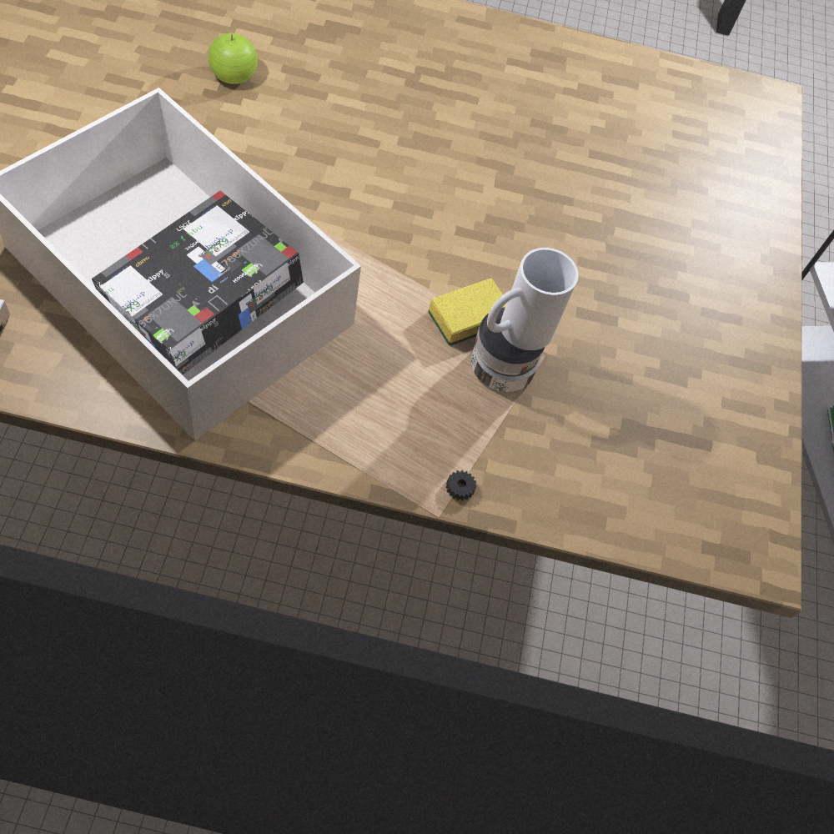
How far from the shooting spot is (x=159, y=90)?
126.2 cm

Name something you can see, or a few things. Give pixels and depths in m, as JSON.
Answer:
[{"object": "sponge", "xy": [464, 310], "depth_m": 1.262}, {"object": "box", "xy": [201, 280], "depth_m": 1.159}]

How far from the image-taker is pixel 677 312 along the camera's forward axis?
1.345 m

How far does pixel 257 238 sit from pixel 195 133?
0.599ft

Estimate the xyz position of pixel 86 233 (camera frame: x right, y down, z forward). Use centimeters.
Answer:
(-43.4, -24.2, 127.8)

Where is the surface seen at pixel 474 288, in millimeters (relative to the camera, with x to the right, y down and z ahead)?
(76, -169, 1282)

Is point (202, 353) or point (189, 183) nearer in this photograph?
point (202, 353)

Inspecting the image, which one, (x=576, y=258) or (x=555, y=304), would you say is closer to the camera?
(x=555, y=304)

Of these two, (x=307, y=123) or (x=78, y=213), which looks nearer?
(x=78, y=213)

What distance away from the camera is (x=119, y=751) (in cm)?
107.8

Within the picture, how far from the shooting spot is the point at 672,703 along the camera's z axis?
173.9 centimetres

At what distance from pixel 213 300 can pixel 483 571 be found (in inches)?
34.51

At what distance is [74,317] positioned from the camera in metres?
1.213

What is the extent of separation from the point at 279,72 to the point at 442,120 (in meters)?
0.259

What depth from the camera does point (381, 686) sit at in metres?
0.645

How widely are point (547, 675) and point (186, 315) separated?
0.974 metres

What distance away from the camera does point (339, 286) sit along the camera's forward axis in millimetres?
1157

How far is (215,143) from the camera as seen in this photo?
1.230 metres
